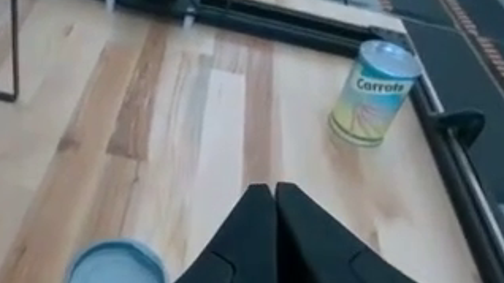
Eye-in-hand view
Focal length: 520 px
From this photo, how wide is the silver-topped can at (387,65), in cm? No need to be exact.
6
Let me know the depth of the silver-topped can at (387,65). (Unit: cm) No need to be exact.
54
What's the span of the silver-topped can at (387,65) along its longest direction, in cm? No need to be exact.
12
